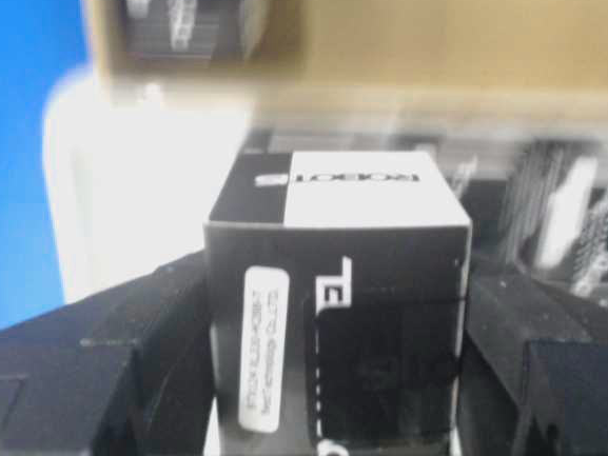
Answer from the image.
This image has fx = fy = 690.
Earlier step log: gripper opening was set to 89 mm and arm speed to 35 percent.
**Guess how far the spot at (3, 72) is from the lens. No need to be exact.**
Maybe 324 mm.

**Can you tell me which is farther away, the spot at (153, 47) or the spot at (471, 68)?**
The spot at (471, 68) is more distant.

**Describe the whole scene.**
A black and white box-shaped object with printed lettering sits between dark gripper fingers in the foreground. Behind it is a blurry background with white, tan and dark areas, and a patch of bright blue on the left.

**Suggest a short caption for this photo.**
Black and white block in a dark gripper

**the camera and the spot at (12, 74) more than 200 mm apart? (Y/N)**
Y

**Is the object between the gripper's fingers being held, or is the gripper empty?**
The gripper appears to be holding a black and white box-shaped object.

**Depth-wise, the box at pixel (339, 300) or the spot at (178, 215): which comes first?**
Looks like the box at pixel (339, 300).

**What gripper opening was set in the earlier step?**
The gripper opening was set to 89 mm.

